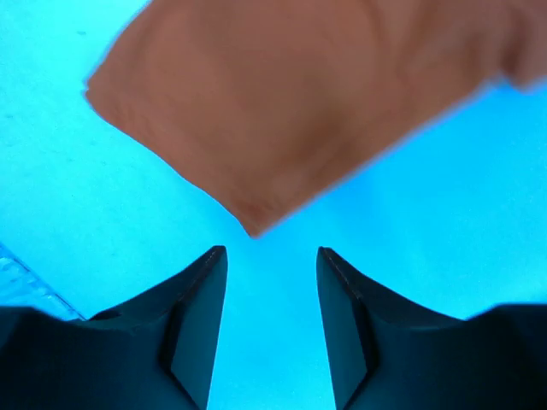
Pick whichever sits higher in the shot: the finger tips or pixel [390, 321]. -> The finger tips
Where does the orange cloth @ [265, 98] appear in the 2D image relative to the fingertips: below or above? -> Above
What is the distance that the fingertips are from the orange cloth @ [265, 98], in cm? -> About 12.2 centimetres
